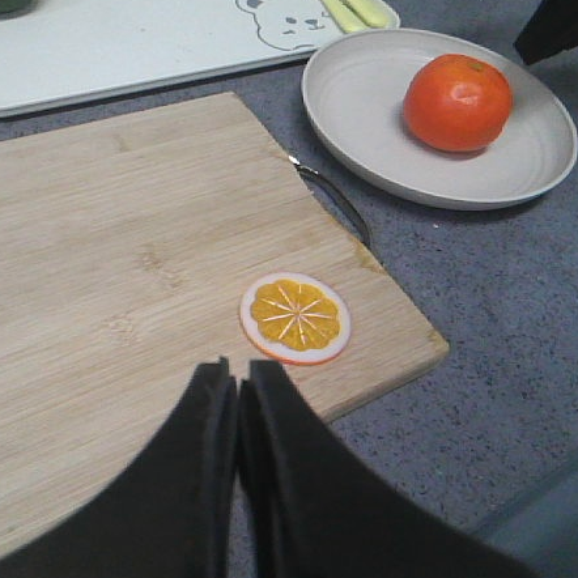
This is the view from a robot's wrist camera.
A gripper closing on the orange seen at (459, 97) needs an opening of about 2.7 inches.
